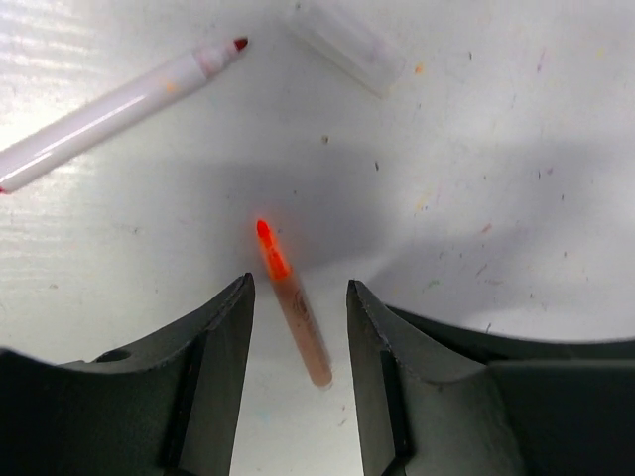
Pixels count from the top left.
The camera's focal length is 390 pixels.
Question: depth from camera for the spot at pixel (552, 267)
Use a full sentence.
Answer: Looking through the camera, the spot at pixel (552, 267) is about 9.2 in away.

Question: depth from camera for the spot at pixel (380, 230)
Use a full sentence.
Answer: Looking through the camera, the spot at pixel (380, 230) is about 6.9 in away.

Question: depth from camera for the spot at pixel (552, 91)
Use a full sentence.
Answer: Looking through the camera, the spot at pixel (552, 91) is about 6.6 in away.

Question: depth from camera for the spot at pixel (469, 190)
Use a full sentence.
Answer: Looking through the camera, the spot at pixel (469, 190) is about 7.1 in away.

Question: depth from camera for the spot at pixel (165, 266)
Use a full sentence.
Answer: Looking through the camera, the spot at pixel (165, 266) is about 5.8 in away.

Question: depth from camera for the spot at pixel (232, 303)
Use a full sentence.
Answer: Looking through the camera, the spot at pixel (232, 303) is about 4.4 in away.

